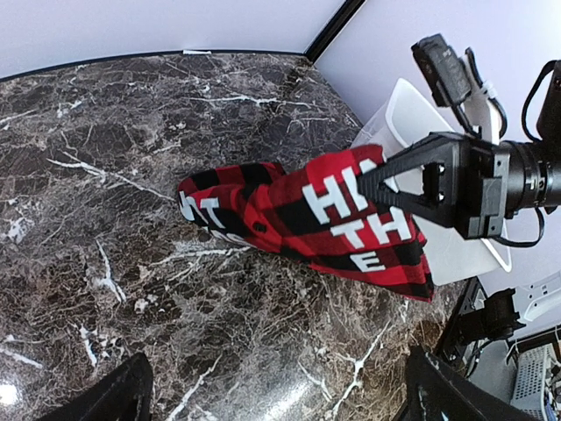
the red-and-black checked flannel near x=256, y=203 forward separation from the jaw tips along the approach axis (inches): 7
the red-and-black checked flannel left/right of gripper: left
